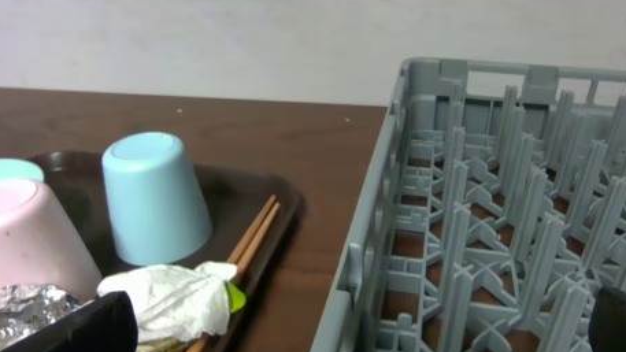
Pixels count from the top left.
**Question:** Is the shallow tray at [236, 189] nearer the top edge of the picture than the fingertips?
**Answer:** Yes.

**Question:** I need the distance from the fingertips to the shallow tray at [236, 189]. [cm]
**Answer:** About 35.4 cm from the shallow tray at [236, 189].

